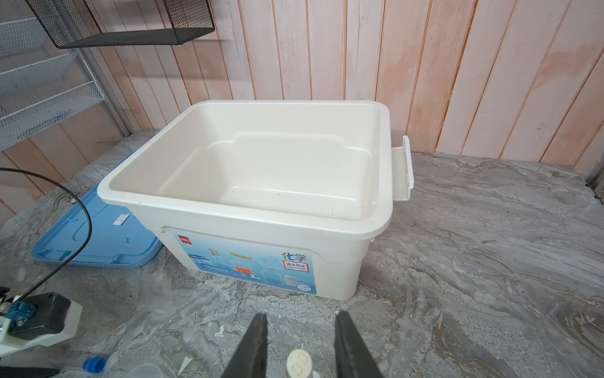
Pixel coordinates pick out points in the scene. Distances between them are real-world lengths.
Between point column 377, row 39 and point column 585, row 222, how far is it? 435 mm
How far away from the viewer does point column 413, row 111 sit? 506 mm
What's the z-distance of point column 585, row 222 from the camera? 383 mm
